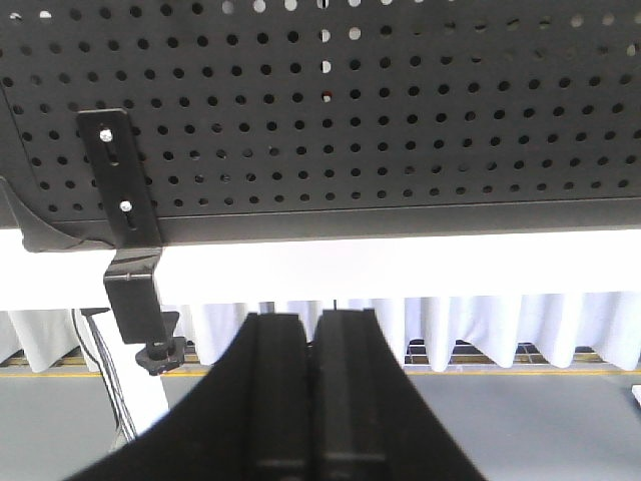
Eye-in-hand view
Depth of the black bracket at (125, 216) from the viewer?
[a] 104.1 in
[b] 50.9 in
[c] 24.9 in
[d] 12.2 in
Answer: [d]
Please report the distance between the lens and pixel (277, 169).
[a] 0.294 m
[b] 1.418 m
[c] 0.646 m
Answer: [a]
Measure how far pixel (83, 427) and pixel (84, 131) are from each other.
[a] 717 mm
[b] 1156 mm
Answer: [b]
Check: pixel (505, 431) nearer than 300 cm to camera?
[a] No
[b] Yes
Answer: [b]
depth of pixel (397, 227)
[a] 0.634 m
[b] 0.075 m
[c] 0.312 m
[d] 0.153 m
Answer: [c]
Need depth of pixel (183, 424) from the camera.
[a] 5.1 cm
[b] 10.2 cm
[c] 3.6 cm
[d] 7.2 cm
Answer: [d]
